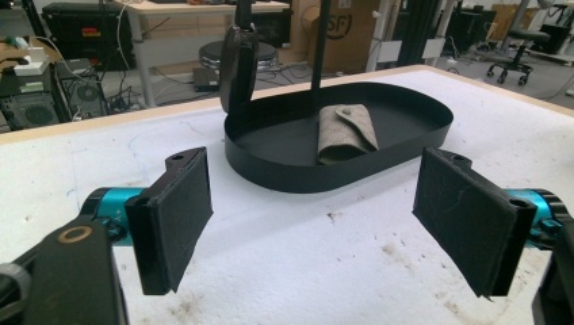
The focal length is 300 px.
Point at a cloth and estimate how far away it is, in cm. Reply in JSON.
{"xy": [345, 132], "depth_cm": 30.2}
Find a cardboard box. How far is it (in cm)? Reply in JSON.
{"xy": [348, 27], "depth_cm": 252.9}
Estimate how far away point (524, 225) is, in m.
0.07
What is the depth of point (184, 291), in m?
0.18
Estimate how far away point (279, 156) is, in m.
0.31
